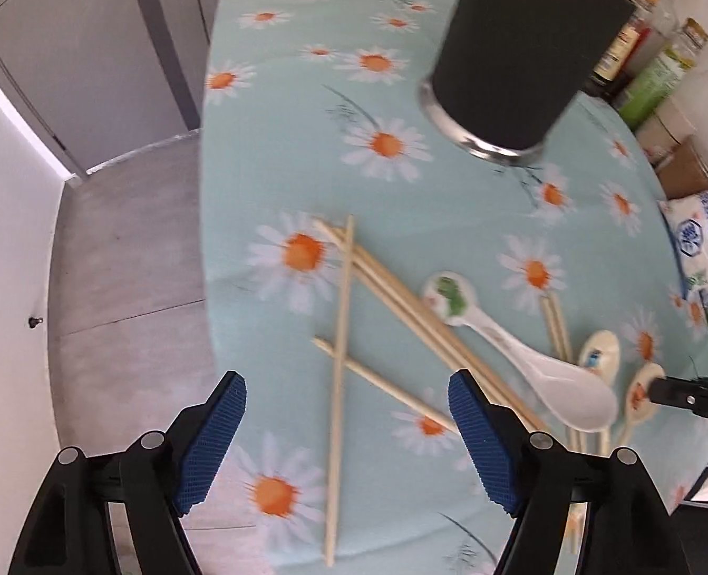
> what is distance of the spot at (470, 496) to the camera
14.6 cm
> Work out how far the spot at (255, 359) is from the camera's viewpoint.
16.0 cm
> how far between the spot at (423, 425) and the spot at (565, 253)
15.5 cm
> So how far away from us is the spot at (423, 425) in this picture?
15.7 cm
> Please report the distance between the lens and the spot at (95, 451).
81.7 cm
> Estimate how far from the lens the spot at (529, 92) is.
15.6 cm
